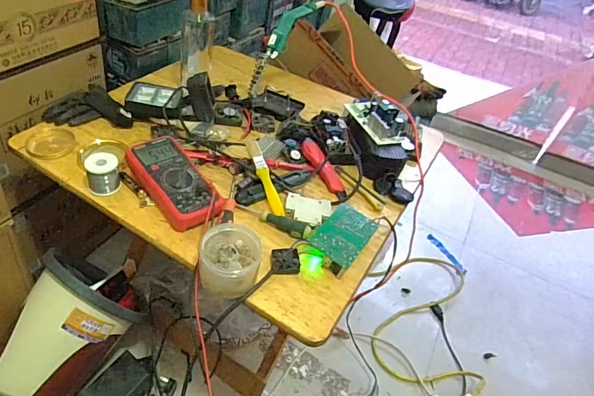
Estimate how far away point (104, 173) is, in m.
0.660
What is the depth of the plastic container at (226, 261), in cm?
57.8
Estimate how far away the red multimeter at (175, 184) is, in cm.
68.5
